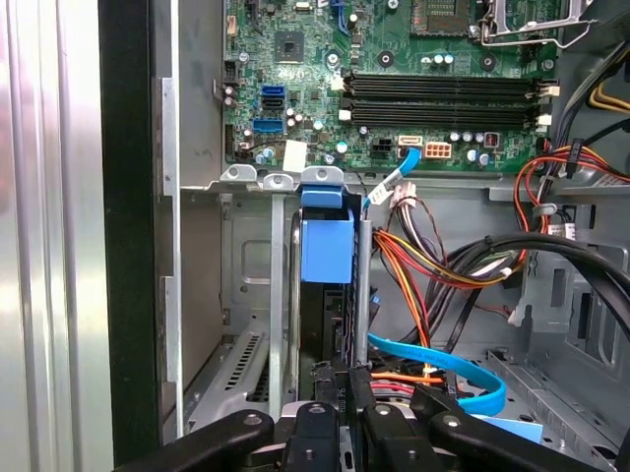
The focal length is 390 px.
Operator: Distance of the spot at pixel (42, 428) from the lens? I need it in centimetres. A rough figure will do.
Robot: 34
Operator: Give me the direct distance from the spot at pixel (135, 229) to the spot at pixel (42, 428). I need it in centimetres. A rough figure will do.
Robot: 31
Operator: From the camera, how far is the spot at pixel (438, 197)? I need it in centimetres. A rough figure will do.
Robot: 31
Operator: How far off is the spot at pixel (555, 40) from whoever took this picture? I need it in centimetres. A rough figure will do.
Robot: 26
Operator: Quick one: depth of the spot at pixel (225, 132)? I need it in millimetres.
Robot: 290
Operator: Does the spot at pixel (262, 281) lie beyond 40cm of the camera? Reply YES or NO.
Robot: NO
